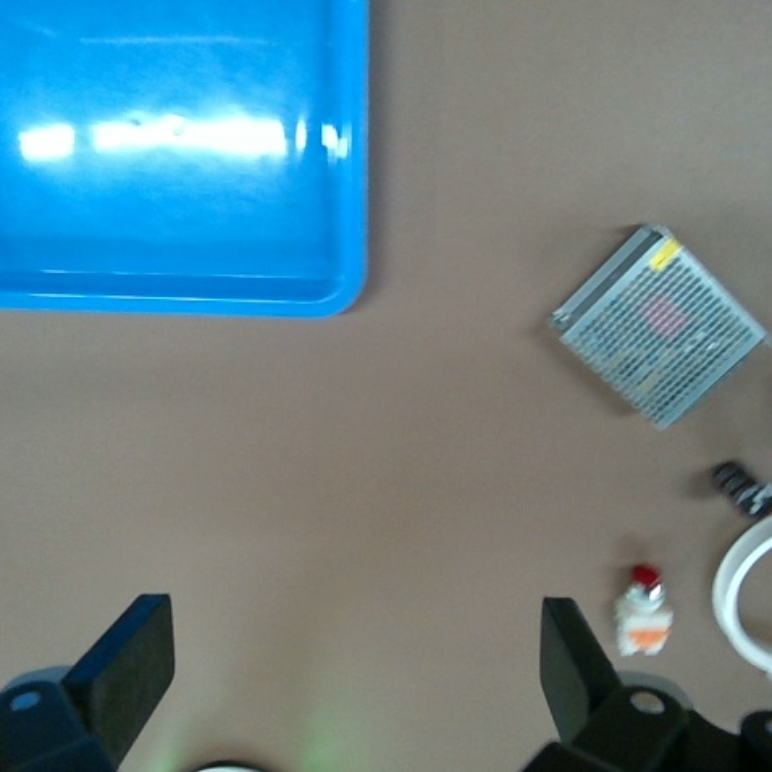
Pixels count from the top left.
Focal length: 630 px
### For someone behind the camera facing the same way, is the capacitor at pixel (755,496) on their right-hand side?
yes

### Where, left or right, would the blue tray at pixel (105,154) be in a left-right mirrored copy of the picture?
right

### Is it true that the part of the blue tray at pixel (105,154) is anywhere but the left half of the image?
no

